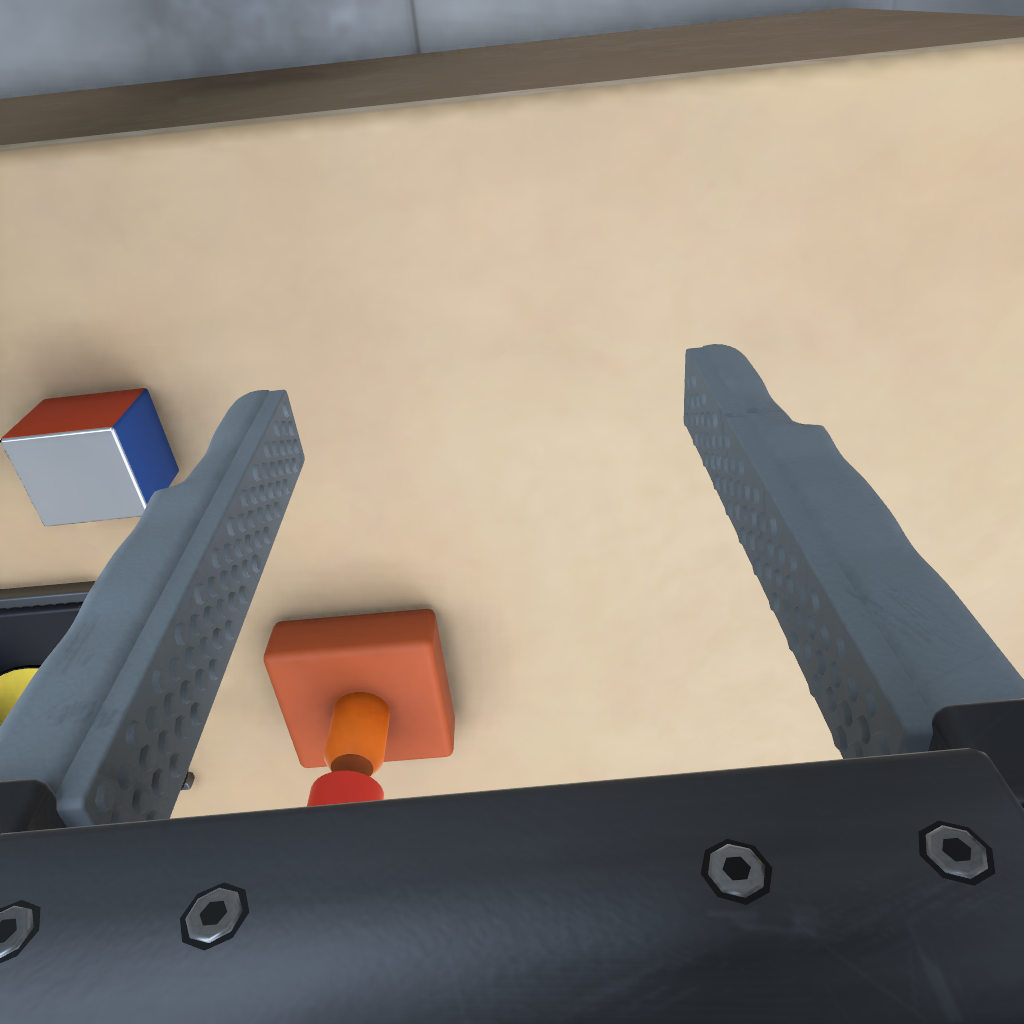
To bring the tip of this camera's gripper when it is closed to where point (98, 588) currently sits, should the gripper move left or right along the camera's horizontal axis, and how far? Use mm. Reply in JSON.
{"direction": "left", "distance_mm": 52}

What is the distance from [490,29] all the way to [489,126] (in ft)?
2.625

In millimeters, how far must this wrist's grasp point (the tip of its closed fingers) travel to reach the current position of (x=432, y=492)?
278

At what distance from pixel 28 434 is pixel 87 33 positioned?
2.953 feet

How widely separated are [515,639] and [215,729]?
0.217 meters

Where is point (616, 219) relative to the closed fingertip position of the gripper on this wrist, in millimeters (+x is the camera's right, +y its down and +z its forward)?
(52, -111, 198)

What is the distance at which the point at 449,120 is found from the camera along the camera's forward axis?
1.118 ft

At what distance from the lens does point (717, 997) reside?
49 mm

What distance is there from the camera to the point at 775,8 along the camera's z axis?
1.002 meters

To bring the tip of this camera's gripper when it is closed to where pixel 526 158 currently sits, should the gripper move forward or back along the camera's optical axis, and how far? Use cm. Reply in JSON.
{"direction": "forward", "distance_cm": 18.3}

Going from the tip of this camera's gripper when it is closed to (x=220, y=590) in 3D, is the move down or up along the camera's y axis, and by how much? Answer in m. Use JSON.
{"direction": "down", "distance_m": 0.034}

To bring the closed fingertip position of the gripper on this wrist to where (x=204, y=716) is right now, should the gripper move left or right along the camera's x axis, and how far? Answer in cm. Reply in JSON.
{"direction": "left", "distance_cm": 3.7}

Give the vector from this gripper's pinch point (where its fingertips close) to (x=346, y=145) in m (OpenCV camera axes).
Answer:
(-0.067, -0.136, 0.178)

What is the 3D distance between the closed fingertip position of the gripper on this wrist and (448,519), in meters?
0.288

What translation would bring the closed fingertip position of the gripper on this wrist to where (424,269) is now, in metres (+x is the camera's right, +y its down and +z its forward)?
(-0.036, -0.092, 0.208)

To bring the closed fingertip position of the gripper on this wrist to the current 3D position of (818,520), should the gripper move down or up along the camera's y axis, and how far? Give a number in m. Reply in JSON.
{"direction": "down", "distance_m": 0.023}

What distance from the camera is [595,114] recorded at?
1.117ft

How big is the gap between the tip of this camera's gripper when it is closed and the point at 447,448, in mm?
262

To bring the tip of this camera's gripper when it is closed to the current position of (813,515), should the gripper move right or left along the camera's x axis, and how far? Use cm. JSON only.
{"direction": "right", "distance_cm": 4.5}

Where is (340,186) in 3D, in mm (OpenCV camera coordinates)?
(-76, -144, 354)
